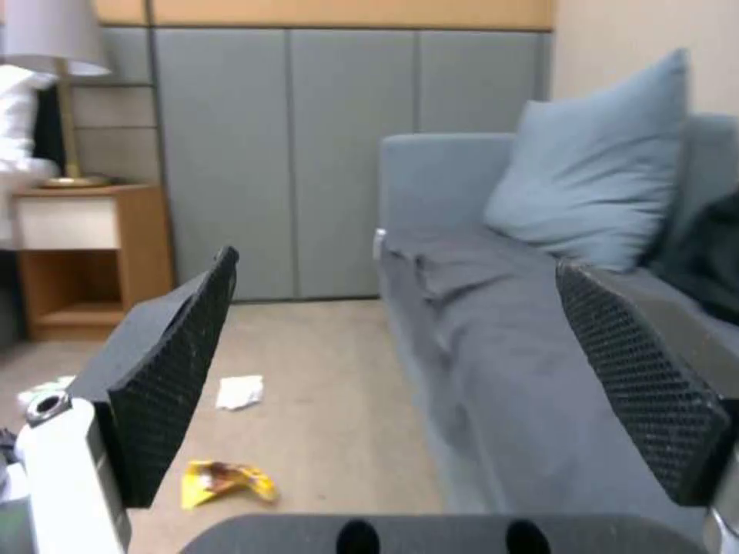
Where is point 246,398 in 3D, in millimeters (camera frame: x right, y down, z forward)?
(-344, 251, 1036)

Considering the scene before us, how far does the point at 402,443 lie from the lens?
0.858 meters

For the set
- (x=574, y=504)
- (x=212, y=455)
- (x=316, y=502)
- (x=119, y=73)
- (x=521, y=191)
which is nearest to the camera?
(x=574, y=504)

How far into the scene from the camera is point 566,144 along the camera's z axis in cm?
101.7

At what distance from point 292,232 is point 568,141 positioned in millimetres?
1140

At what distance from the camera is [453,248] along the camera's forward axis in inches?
41.45

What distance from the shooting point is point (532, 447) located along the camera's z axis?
348 millimetres

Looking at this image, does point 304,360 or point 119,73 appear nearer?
point 304,360

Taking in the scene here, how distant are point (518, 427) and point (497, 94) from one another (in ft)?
5.090

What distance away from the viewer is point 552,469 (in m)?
0.318

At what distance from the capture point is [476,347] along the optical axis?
1.664ft

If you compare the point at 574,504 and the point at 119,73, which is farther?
the point at 119,73

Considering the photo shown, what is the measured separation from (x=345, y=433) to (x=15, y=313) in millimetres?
1337

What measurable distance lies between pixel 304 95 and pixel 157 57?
0.602m

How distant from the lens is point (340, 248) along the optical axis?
5.726 feet

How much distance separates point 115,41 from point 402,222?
1.283 metres

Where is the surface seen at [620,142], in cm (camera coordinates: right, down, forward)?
(58.7, -23.8, 86.9)

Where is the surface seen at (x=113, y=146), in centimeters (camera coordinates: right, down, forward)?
(-107.9, -41.4, 155.5)

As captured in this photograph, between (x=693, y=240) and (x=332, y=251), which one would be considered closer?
(x=693, y=240)

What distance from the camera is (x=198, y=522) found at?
67.1cm

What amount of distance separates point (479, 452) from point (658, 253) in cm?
69.7

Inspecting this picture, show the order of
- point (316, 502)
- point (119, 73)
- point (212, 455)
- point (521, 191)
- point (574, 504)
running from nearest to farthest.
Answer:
point (574, 504)
point (316, 502)
point (212, 455)
point (521, 191)
point (119, 73)

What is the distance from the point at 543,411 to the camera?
0.366m
